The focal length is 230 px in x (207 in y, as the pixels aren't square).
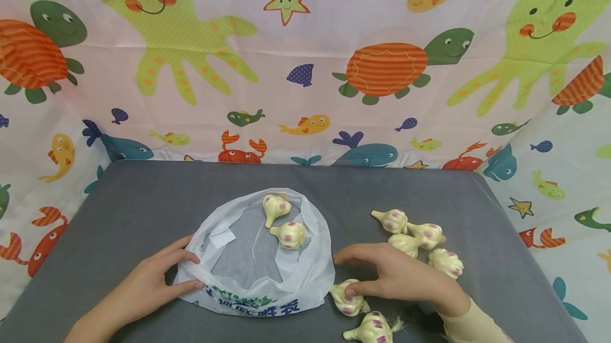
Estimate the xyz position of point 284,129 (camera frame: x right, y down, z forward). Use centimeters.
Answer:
(-4.5, -10.8, 52.9)

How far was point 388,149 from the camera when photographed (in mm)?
599

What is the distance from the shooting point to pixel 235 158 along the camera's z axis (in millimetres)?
615

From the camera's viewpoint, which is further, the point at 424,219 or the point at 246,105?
the point at 424,219

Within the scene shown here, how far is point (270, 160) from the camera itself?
618 mm

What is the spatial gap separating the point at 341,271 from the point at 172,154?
1.684 feet

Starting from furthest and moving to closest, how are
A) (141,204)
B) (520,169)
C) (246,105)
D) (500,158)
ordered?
(500,158) > (520,169) > (141,204) > (246,105)

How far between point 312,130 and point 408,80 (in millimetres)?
221

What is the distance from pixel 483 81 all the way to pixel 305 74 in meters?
0.345

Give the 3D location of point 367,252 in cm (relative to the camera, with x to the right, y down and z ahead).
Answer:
(10.0, 14.1, 36.5)

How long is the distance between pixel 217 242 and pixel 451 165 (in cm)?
65.6

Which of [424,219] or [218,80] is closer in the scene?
[218,80]

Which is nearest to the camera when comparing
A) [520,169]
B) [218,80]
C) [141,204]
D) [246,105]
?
[218,80]

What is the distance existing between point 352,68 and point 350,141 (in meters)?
0.198

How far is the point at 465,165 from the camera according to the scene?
25.94 inches

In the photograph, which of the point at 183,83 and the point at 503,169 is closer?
the point at 183,83

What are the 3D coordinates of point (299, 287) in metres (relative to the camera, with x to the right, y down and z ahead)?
(-0.009, 0.225, 0.403)

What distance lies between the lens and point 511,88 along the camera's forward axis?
46.0 cm

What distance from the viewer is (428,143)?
1.919 feet

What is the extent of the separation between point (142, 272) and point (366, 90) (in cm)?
52.1

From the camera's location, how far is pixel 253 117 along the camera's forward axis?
0.506m

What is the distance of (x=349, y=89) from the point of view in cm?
45.5

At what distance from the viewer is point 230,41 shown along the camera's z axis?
0.379 m
